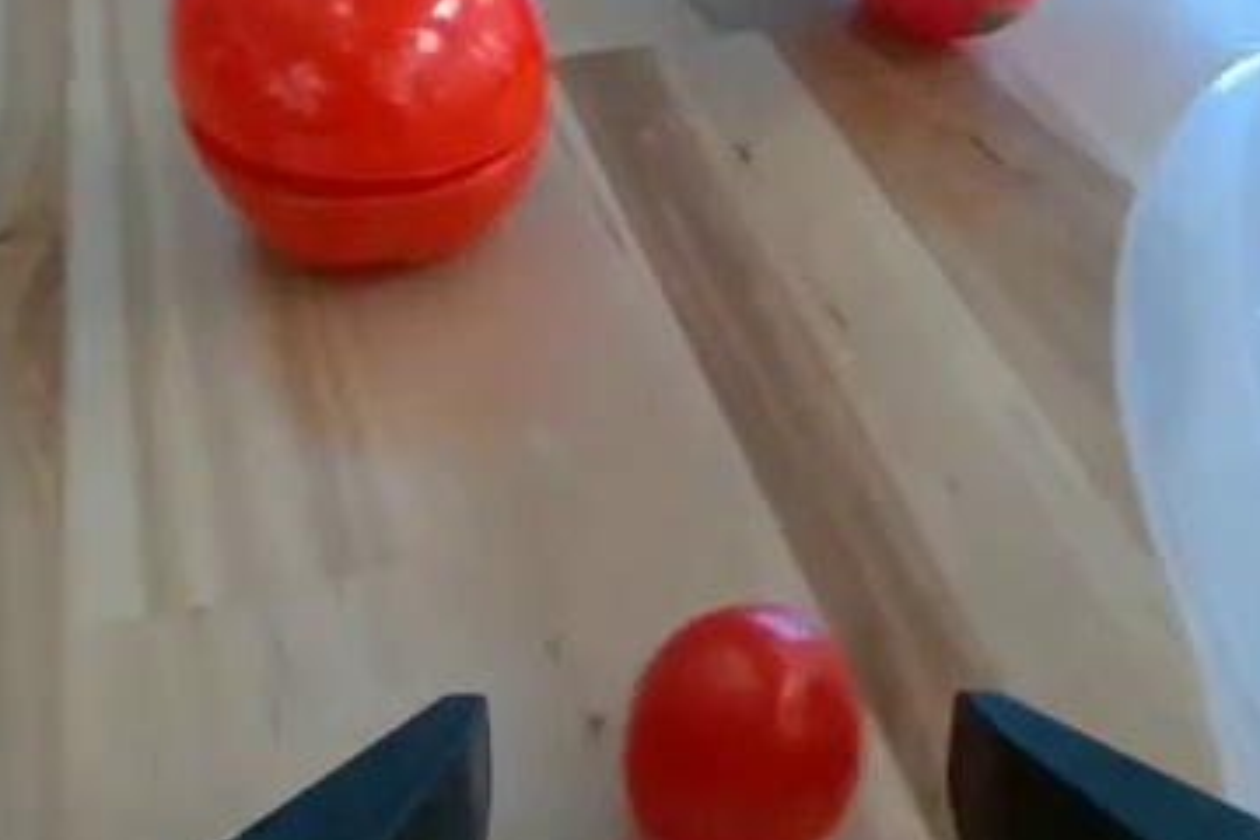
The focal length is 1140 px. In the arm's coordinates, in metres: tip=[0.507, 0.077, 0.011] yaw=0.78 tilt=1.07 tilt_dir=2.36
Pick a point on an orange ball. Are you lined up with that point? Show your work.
Orange ball: pixel (362, 64)
Where the gripper would land if it went straight down: (736, 744)
Offset right in the image ≈ -0.047 m
Offset up in the image ≈ 0.093 m
Image right, in the arm's axes = (cos(yaw), sin(yaw)) = (cos(0.78), sin(0.78)) = (0.711, 0.703)
Image up, in the arm's axes = (-sin(yaw), cos(yaw)) = (-0.703, 0.711)
Move = offset right * image right + offset up * image up = -0.047 * (0.711, 0.703) + 0.093 * (-0.703, 0.711) = (-0.099, 0.033) m
New position = tip + move = (0.507, 0.077) + (-0.099, 0.033) = (0.408, 0.110) m
Length of the move = sqrt((-0.099)^2 + 0.033^2) = 0.104 m
Lined up (within 0.02 m)? 0.104 >= 0.02, so no
